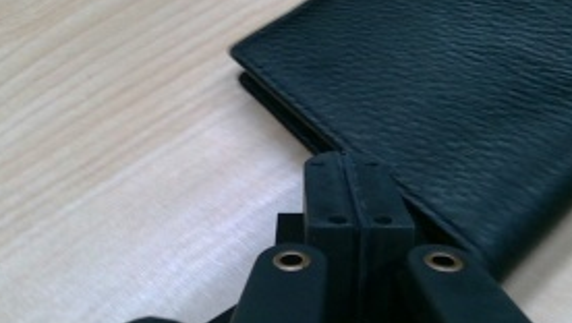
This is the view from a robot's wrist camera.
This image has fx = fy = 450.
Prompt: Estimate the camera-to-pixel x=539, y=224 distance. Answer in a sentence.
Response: The estimated depth of pixel x=539, y=224 from the camera is 96 mm.

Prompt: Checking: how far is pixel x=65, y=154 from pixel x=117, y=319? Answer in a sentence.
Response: Taking depth into account, pixel x=65, y=154 and pixel x=117, y=319 are 55 mm apart.

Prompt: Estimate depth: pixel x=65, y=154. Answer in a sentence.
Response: Pixel x=65, y=154 lies at roughly 137 mm from the camera.

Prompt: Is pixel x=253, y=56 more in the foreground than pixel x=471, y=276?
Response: no

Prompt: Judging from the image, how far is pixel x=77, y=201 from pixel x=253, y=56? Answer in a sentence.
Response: Measured in 3D, the distance from pixel x=77, y=201 to pixel x=253, y=56 is 65 mm.

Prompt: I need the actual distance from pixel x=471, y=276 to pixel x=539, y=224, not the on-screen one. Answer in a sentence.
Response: The distance separating pixel x=471, y=276 and pixel x=539, y=224 is roughly 40 mm.

